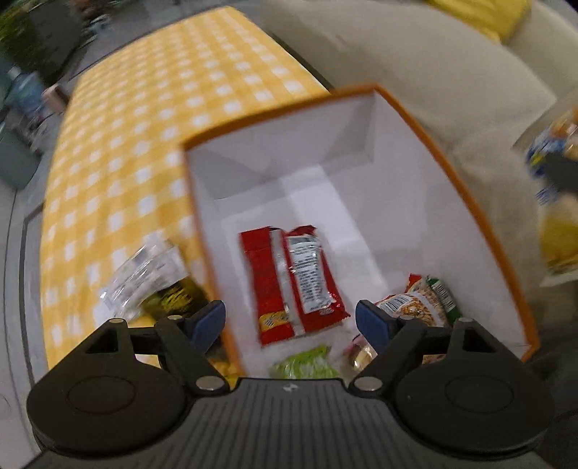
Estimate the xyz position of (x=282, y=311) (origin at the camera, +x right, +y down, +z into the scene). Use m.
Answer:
(-0.008, 0.067, 0.244)

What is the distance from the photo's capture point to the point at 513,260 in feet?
1.090

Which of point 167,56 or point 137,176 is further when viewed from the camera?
point 167,56

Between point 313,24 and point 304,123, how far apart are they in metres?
0.629

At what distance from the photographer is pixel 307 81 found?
412 mm

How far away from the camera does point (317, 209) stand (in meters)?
0.315

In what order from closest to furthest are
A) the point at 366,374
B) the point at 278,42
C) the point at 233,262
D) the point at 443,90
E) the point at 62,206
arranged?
the point at 366,374 < the point at 233,262 < the point at 62,206 < the point at 443,90 < the point at 278,42

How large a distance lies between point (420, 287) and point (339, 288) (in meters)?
0.086

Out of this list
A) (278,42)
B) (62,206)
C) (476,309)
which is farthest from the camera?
(278,42)

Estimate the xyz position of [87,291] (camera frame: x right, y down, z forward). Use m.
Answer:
(-0.289, 0.074, 0.296)

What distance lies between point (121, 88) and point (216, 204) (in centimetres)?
48.1

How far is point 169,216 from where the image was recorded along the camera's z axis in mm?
328

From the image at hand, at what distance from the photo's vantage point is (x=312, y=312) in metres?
0.243

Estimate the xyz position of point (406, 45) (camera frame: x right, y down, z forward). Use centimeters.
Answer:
(27.7, -46.5, 47.4)

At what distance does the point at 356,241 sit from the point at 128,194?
1.084ft

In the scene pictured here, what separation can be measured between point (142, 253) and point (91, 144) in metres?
0.344

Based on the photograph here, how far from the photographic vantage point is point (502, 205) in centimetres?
35.2

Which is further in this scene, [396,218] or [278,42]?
[278,42]

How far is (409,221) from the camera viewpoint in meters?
0.296

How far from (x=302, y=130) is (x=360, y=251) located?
14.9 cm

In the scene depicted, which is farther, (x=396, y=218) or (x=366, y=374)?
(x=396, y=218)

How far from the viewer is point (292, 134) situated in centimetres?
27.9

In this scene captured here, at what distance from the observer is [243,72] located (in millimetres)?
438
